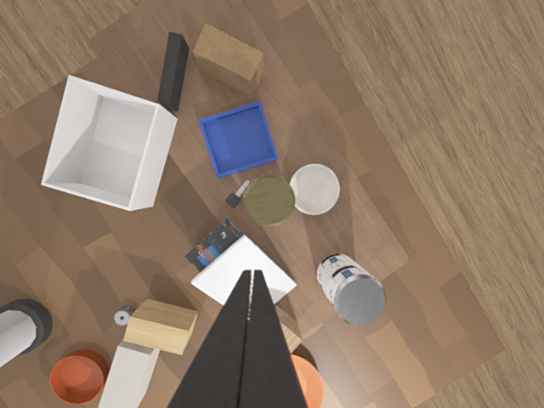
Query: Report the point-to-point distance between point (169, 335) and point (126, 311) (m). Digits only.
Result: 0.097
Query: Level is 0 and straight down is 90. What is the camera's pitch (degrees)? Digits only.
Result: 85
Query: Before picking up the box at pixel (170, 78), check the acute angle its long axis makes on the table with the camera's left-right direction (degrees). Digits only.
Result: 78
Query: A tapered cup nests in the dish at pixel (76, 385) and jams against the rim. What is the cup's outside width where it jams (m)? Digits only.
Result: 0.086
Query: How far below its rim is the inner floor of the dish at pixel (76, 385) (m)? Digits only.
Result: 0.017
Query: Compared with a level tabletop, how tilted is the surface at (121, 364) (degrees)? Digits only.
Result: 0
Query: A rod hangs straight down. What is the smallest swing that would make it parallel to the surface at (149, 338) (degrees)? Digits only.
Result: 90
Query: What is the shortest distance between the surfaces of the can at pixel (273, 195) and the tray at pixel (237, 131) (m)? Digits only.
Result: 0.022
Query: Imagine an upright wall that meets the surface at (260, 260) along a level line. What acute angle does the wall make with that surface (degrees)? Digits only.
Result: 66
